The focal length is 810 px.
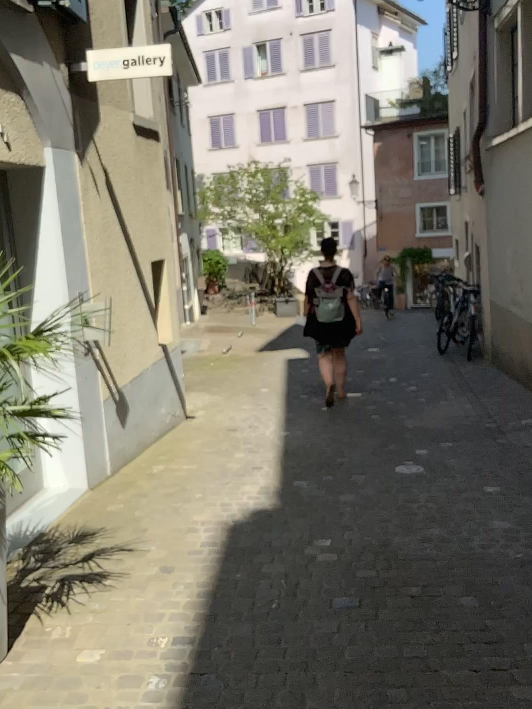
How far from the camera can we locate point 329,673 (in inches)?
112

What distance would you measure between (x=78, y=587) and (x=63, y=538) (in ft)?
2.24

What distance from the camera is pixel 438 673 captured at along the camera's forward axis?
9.17 feet

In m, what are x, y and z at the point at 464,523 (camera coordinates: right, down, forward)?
(1.04, 0.88, 4.22)

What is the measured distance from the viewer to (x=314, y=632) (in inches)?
124

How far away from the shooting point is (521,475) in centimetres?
495

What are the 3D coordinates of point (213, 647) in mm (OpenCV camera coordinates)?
(-197, 1102, 3064)

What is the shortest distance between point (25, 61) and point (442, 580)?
11.7 ft

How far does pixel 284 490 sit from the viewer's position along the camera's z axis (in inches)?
197

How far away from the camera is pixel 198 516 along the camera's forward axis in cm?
460

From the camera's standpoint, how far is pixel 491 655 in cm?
290

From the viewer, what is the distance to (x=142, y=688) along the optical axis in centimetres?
280

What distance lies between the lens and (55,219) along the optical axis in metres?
4.92

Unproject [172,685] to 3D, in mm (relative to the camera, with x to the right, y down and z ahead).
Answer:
(-323, 1139, 2812)
